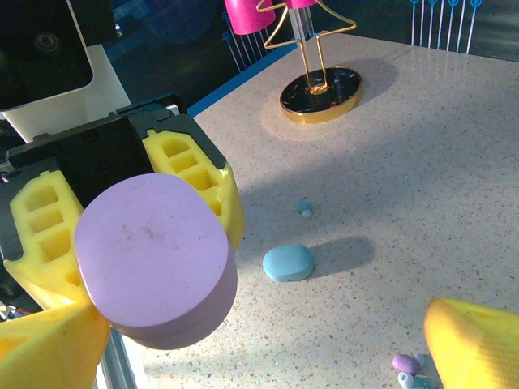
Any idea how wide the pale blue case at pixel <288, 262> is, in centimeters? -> Around 4.2 centimeters, I'd say.
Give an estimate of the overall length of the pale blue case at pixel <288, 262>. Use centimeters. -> Around 6.1 centimeters, longest side.
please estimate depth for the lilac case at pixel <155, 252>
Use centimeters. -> It's about 9.0 centimeters away.
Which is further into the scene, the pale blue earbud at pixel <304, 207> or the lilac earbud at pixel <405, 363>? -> That would be the pale blue earbud.
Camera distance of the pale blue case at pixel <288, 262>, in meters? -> 0.368 meters, roughly.
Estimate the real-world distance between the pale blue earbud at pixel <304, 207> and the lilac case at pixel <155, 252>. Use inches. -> Around 14.0 inches, point to point.
